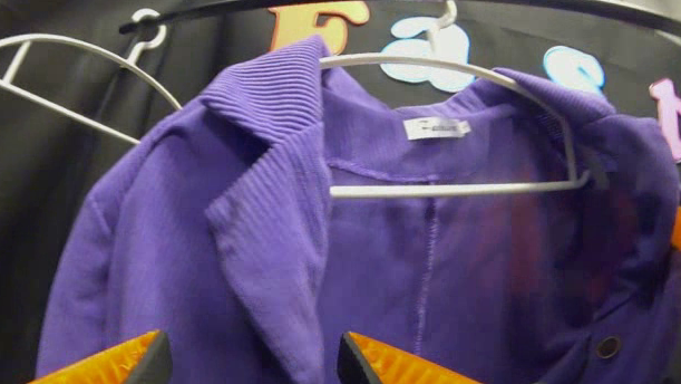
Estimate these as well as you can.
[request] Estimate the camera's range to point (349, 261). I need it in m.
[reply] 0.230 m or so.
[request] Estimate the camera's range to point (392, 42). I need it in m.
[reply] 0.747 m or so.
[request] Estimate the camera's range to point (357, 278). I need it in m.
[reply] 0.230 m or so.
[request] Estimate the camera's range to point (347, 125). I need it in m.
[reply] 0.232 m or so.
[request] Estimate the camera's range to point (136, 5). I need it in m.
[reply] 0.670 m or so.
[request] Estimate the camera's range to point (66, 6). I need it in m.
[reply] 0.463 m or so.
